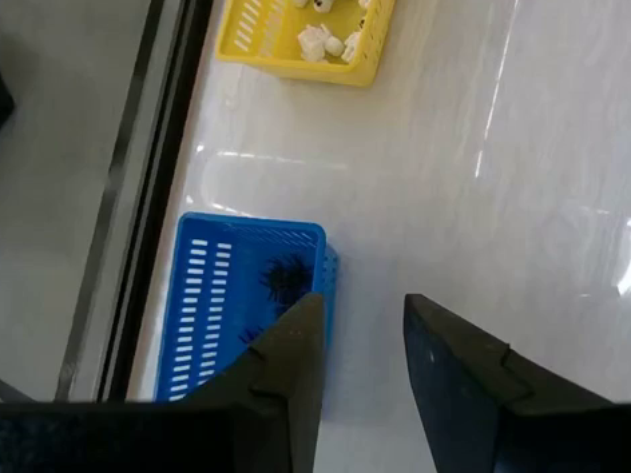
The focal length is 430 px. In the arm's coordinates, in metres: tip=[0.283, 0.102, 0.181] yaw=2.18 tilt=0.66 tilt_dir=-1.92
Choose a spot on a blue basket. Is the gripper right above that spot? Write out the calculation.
Blue basket: at (229, 306)
Spot straight below the gripper: (461, 311)
Error right in the picture: about -0.174 m
Error up in the picture: about 0.004 m
Picture right, in the arm's axes = (cos(yaw), sin(yaw)) = (cos(2.18), sin(2.18)) = (-0.572, 0.820)
Picture up, in the arm's axes = (-sin(yaw), cos(yaw)) = (-0.820, -0.572)
Move = error right * picture right + error up * picture up = -0.174 * (-0.572, 0.820) + 0.004 * (-0.820, -0.572) = (0.096, -0.145) m
Target = tip + move = (0.283, 0.102) + (0.096, -0.145) = (0.379, -0.043) m
Distance to move = sqrt(0.096^2 + (-0.145)^2) = 0.174 m
Lined up (within 0.02 m)? 0.174 >= 0.02, so no
